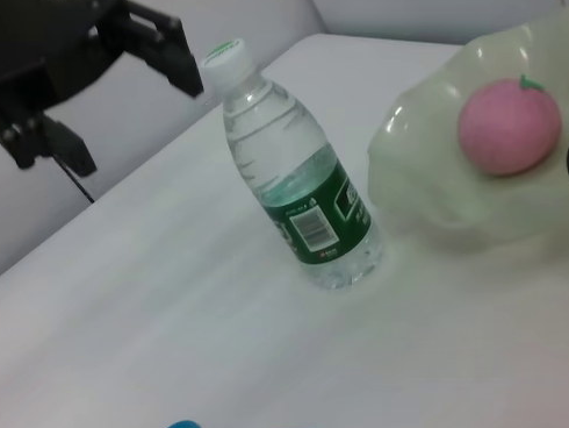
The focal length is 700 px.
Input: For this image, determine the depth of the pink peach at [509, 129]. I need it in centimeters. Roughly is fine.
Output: 45 centimeters, roughly.
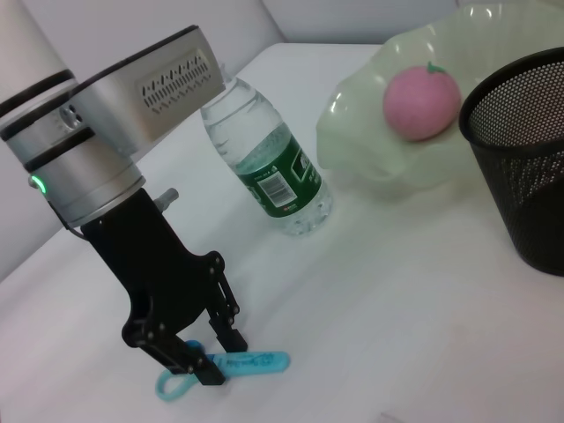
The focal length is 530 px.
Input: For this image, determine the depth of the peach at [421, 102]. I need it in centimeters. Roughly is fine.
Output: 44 centimeters, roughly.
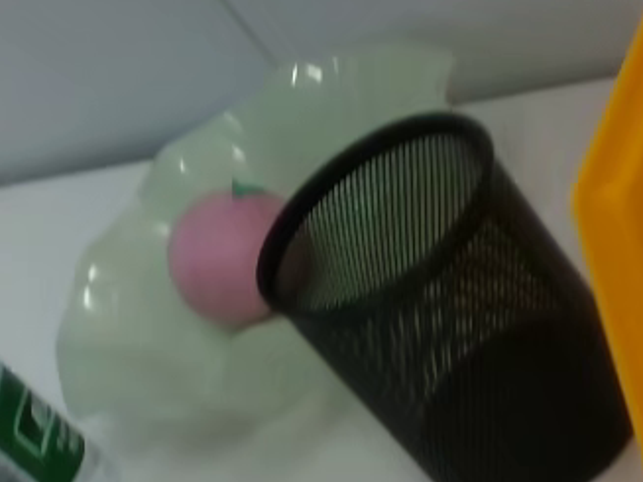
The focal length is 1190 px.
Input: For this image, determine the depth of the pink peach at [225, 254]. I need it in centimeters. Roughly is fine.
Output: 52 centimeters, roughly.
